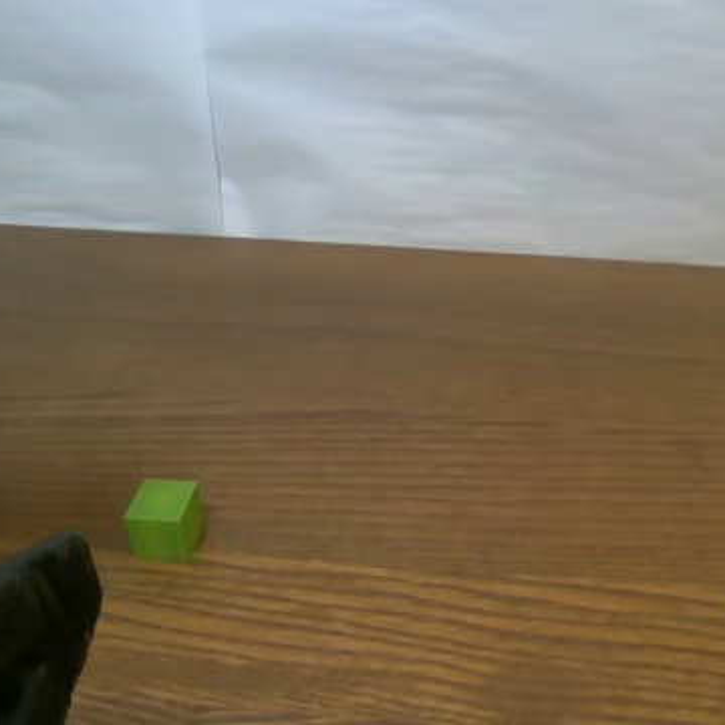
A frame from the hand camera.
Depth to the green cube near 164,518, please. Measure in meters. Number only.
0.301
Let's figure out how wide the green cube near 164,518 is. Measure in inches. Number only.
1.4
